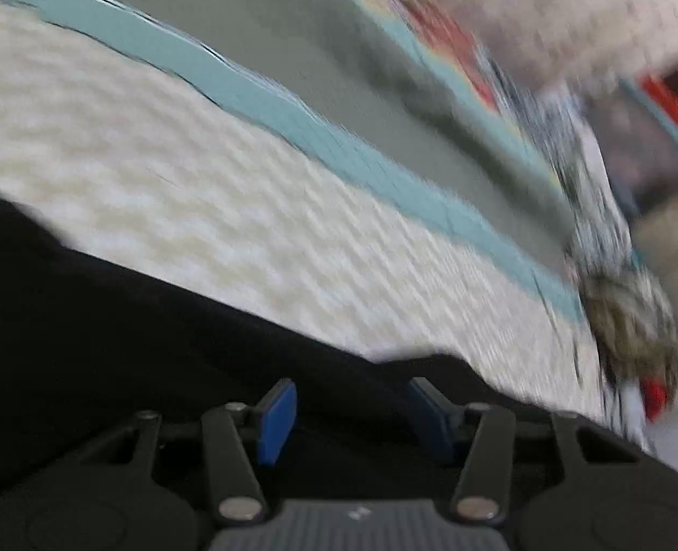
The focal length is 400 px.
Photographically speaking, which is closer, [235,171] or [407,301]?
[235,171]

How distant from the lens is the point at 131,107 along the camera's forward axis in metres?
0.24

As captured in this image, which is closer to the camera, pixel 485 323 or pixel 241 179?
pixel 241 179

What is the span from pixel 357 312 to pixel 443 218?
0.790ft

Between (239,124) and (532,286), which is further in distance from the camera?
(532,286)

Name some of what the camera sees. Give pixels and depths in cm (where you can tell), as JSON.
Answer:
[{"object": "black pants", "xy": [96, 313]}, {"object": "cream quilted bed cover", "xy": [198, 178], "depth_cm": 25.7}, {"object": "teal band", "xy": [295, 114]}]

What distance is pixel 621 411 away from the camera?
537 mm

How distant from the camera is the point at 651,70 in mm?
1058

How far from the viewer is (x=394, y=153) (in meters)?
0.49

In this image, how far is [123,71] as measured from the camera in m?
0.25

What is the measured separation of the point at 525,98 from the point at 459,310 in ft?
3.35

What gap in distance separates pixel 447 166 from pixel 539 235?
0.30 m

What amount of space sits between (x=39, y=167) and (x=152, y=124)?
0.10 metres

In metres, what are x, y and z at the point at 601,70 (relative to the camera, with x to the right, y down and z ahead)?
(0.975, -0.795, 1.127)

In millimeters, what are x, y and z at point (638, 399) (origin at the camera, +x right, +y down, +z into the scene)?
(544, 220, 553)

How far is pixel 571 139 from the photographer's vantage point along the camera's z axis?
1.05 metres

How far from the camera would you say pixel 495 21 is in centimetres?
107.8

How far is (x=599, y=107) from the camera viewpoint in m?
1.16
